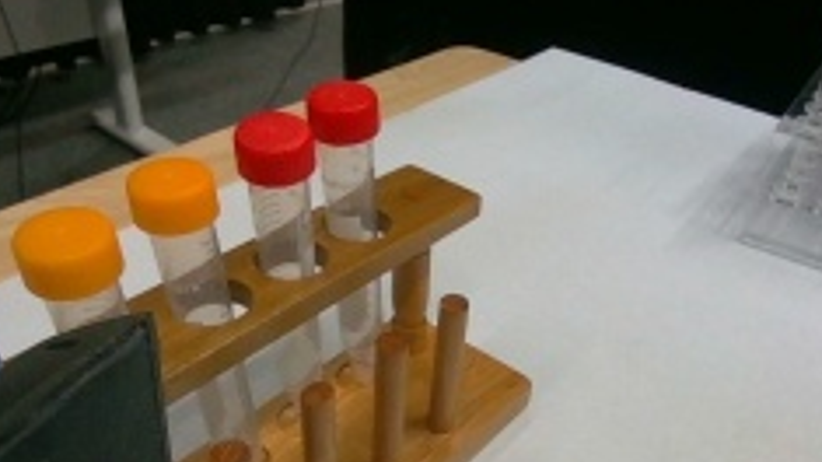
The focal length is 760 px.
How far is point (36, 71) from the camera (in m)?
2.020
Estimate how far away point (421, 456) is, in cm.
26.8
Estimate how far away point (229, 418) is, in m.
0.236
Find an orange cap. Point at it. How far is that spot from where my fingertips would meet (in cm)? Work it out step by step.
Where the fingertips would meet: at (529, 366), depth ≈ 11.4 cm
Orange cap: at (64, 243), depth ≈ 15.9 cm
Ahead = object depth - fingertip depth = 15.9 - 11.4 = 4.5 cm
Right of the fingertips ≈ -9.4 cm
Down from the fingertips ≈ -2.3 cm
Straight-line distance = sqrt(ahead^2 + right^2 + down^2) = sqrt(4.5^2 + (-9.4)^2 + (-2.3)^2) = 10.7 cm
